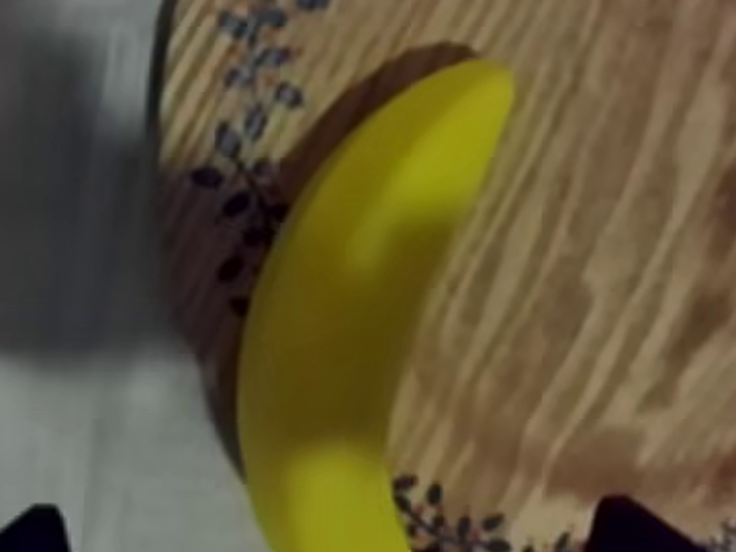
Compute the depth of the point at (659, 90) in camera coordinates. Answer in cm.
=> Estimated at 21.3 centimetres.
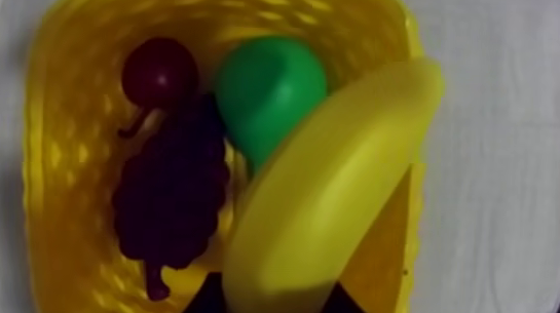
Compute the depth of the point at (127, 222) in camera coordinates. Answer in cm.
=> Estimated at 21.0 centimetres.
